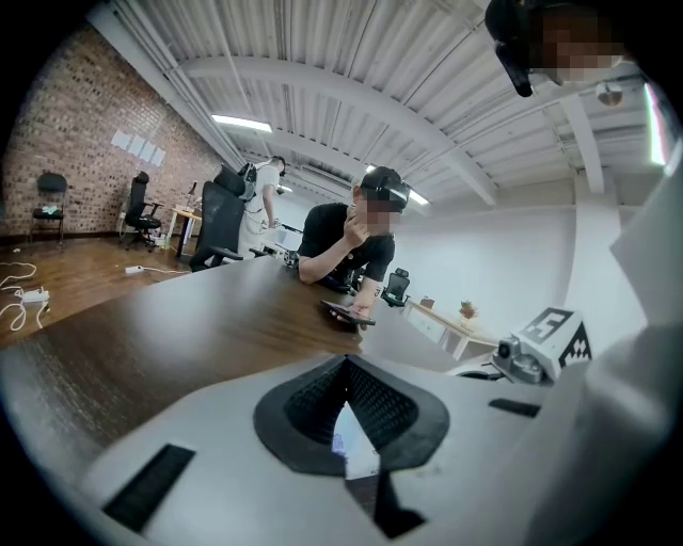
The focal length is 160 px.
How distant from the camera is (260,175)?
1395 millimetres

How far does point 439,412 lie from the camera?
54 mm

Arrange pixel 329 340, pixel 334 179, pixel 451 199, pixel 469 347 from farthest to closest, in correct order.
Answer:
pixel 334 179
pixel 451 199
pixel 469 347
pixel 329 340

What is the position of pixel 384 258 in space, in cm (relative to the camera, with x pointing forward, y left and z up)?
(71.4, -18.8, 7.1)

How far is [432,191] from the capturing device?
2.90 metres

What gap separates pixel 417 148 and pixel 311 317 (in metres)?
2.91

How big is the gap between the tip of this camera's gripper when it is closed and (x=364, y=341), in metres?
0.28

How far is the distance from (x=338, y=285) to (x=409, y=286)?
322.8 cm

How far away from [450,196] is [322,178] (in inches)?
117.22

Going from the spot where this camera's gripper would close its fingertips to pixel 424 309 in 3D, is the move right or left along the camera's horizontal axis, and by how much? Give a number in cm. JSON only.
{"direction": "right", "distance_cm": 91.8}

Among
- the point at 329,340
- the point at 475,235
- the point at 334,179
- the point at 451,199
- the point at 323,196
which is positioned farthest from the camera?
the point at 323,196

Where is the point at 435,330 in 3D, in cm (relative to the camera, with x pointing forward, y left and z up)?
(244.2, -157.8, -95.3)

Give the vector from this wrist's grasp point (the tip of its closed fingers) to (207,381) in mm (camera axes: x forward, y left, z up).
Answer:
(9, 149, -58)

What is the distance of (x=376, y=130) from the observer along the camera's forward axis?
77.56 inches

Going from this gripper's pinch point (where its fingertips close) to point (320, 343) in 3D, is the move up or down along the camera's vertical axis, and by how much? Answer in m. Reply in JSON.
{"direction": "down", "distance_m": 0.077}

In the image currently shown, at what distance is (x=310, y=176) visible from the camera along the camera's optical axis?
3.71m

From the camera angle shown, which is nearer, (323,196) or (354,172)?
(354,172)

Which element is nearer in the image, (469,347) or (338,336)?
(338,336)

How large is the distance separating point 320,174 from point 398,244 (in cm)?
279.9

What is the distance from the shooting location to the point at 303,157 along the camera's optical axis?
11.156 feet

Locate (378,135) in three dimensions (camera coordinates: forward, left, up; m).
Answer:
(2.046, -0.553, 2.187)

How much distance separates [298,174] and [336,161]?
1407 mm

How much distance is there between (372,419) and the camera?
76 mm

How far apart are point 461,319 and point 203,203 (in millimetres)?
2667

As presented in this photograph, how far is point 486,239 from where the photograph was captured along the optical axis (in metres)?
2.03

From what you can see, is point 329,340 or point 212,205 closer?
point 329,340

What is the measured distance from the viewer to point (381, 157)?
257.4cm
